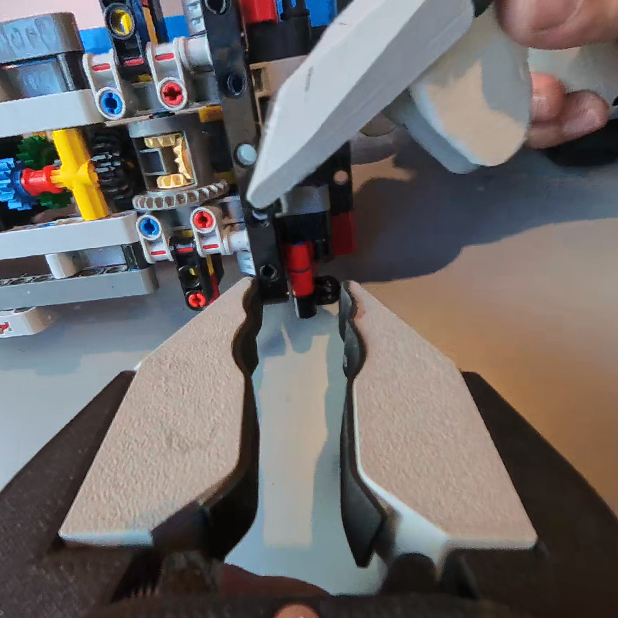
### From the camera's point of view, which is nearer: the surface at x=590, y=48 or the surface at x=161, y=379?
surface at x=161, y=379

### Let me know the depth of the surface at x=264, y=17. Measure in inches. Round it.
4

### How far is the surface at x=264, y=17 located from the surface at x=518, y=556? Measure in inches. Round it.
5

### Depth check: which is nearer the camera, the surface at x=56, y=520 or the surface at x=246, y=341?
surface at x=56, y=520

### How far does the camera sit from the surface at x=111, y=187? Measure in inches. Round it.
5

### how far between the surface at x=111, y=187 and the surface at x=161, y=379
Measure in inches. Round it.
3

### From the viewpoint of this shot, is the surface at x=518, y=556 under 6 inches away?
yes

